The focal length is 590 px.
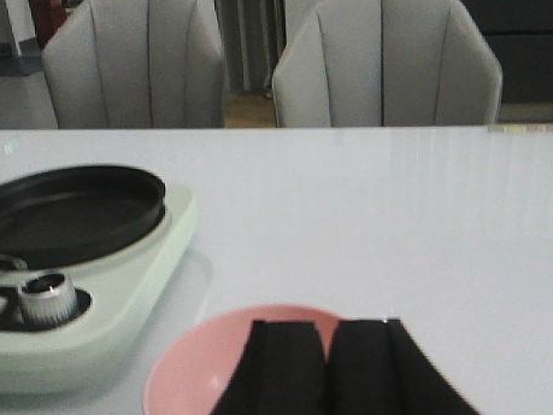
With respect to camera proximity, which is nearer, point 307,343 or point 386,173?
point 307,343

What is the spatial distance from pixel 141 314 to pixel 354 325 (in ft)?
1.103

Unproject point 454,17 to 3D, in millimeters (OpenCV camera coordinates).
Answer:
(380, -405, 1246)

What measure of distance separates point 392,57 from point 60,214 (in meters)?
0.945

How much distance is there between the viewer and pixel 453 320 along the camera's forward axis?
465 mm

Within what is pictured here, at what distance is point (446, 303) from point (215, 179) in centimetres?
37.1

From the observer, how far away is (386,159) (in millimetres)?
795

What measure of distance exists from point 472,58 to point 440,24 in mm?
121

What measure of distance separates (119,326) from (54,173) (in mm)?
240

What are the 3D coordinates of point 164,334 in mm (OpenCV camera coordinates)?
(-87, 99, 472)

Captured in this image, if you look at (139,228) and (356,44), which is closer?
(139,228)

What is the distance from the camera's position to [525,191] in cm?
67.7

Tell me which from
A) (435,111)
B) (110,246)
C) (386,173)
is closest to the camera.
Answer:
(110,246)

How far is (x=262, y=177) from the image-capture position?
759mm

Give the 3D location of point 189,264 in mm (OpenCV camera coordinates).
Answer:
(-82, 54, 570)

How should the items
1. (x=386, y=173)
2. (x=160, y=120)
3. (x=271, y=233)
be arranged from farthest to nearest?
1. (x=160, y=120)
2. (x=386, y=173)
3. (x=271, y=233)

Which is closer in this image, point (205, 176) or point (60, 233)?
point (60, 233)

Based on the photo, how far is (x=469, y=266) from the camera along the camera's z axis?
1.763 feet

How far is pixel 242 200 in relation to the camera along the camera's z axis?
697 mm

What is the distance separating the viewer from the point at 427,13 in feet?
4.179

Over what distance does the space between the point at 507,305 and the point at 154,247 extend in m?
0.289

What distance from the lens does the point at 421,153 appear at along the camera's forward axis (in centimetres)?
80.7

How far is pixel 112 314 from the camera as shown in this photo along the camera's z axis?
1.302 ft
